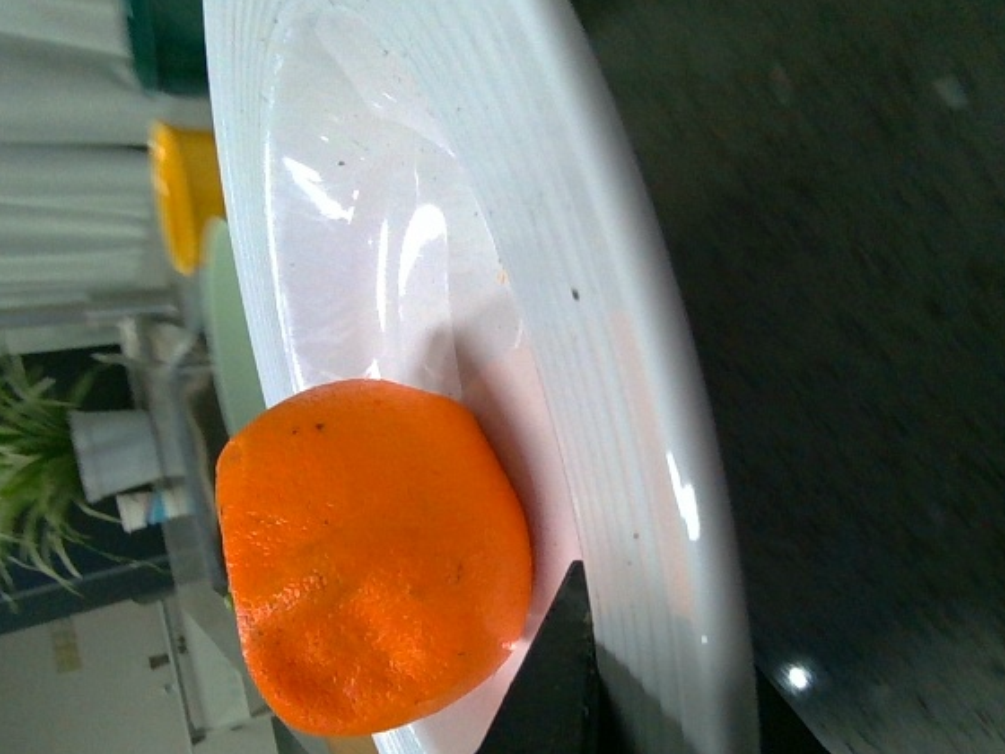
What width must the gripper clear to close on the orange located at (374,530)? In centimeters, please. Approximately 5.8 centimeters.
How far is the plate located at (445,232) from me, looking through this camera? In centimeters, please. That's 15.4 centimeters.
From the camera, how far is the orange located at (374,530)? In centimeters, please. The camera is 13.5 centimeters from the orange located at (374,530).
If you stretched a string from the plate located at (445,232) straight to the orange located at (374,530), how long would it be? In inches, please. They're about 2.6 inches apart.
